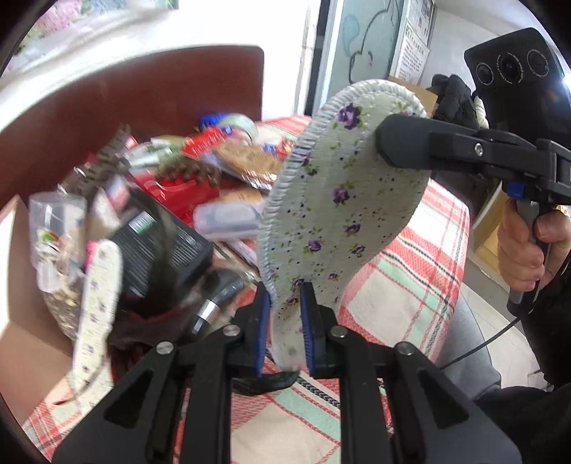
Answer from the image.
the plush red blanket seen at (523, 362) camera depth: Not in this picture
true distance the point at (165, 242) to the floral insole seen at (339, 199): 16 cm
